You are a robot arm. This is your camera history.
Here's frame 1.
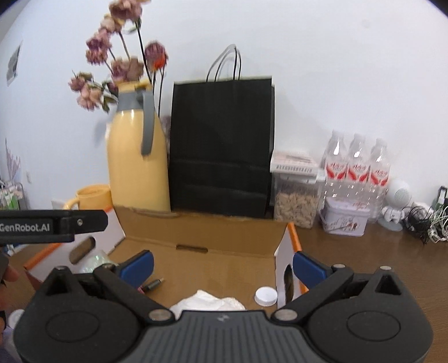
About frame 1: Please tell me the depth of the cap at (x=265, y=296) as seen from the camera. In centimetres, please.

24.1 centimetres

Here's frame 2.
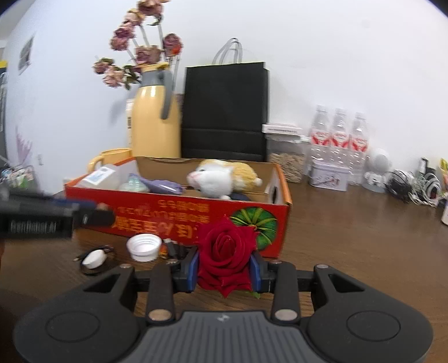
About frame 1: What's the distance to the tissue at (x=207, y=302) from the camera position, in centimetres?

22.8 centimetres

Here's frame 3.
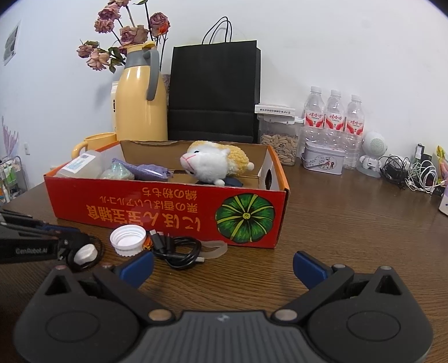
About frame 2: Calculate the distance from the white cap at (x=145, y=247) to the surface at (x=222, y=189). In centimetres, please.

12.8 centimetres

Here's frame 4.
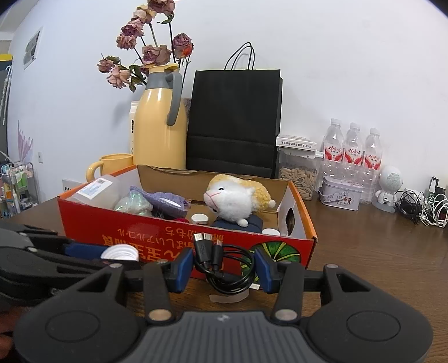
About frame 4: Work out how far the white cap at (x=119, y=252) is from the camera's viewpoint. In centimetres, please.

18.1 centimetres

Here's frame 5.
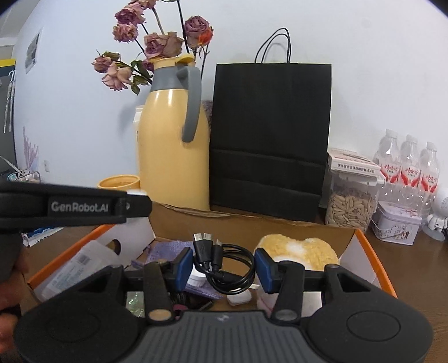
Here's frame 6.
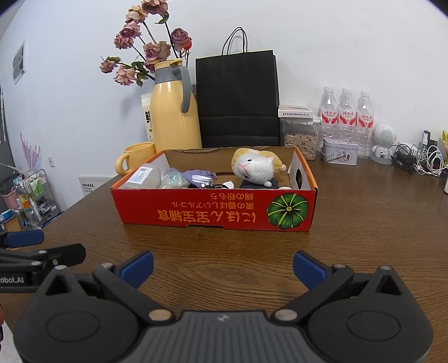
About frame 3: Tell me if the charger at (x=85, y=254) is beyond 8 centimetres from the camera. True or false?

true

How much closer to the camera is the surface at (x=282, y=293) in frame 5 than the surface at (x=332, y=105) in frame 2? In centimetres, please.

51.2 centimetres

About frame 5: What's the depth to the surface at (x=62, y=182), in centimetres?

104.5 centimetres

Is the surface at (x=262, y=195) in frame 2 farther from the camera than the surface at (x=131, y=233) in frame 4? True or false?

true

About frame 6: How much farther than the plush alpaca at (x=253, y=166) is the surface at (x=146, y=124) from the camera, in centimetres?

32.0 centimetres

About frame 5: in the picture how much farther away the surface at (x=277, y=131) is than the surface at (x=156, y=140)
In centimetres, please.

6.3 centimetres

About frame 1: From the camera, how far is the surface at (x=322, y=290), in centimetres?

6.5 centimetres

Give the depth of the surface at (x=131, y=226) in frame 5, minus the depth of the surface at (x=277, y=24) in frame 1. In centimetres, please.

-17.8 centimetres

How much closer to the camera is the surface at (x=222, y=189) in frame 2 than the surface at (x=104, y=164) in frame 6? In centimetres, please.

76.6 centimetres

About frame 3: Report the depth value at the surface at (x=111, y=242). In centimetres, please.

19.8 centimetres

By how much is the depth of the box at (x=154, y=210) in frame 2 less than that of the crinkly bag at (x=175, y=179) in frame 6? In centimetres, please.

12.9 centimetres

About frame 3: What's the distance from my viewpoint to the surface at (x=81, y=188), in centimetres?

22.2 centimetres

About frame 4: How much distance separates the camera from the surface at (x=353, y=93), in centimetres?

52.0 centimetres

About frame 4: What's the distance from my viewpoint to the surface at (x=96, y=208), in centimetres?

21.4 centimetres

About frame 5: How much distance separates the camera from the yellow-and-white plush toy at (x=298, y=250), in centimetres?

18.5 centimetres

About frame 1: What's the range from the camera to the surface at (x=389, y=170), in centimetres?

46.6 centimetres

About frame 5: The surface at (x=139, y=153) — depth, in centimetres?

38.4 centimetres

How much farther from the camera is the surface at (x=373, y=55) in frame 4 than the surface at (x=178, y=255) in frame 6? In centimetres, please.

18.4 centimetres

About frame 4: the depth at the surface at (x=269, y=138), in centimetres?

52.8 centimetres

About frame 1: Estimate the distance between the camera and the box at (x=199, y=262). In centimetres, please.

32.8 centimetres

